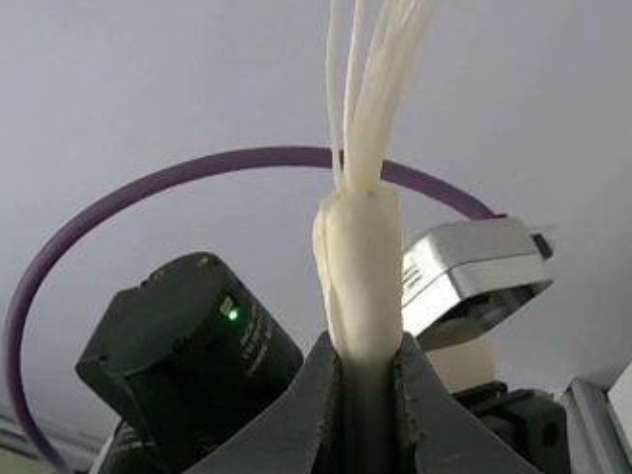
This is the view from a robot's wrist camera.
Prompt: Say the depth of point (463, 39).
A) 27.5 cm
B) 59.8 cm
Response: B

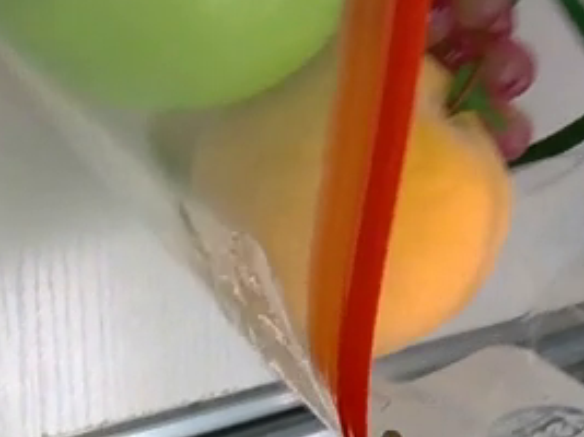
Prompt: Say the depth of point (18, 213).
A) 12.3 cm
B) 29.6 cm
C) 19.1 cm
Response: B

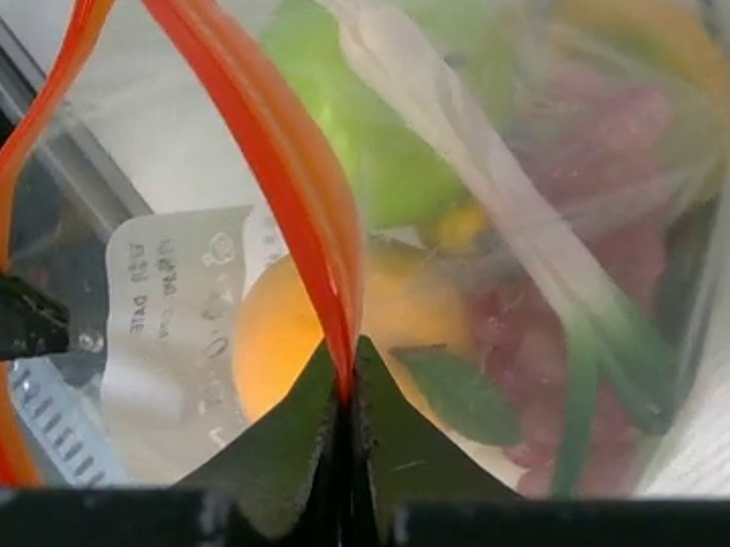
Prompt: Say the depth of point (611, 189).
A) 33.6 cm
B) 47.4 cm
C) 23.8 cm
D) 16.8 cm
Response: A

